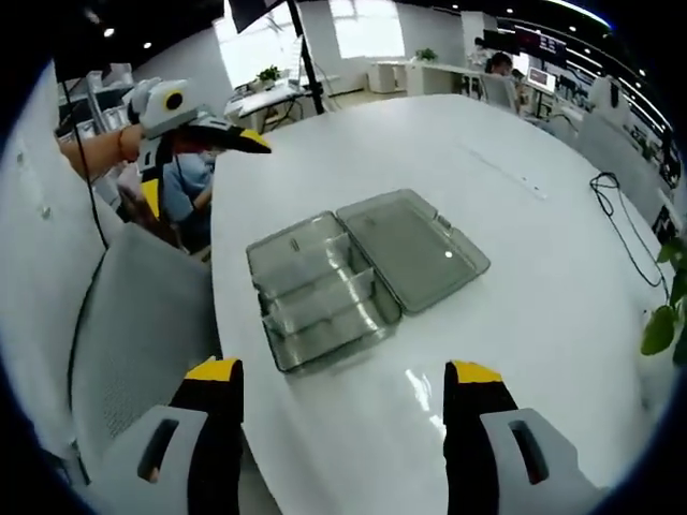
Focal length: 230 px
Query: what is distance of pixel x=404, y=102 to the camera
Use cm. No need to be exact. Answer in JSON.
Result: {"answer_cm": 72}
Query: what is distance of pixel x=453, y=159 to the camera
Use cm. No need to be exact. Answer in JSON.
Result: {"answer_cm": 40}
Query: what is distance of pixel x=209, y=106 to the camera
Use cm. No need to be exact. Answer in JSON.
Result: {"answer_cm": 280}
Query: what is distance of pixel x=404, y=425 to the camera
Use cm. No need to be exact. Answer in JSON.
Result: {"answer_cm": 16}
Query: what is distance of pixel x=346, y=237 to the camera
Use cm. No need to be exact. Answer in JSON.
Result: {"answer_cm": 24}
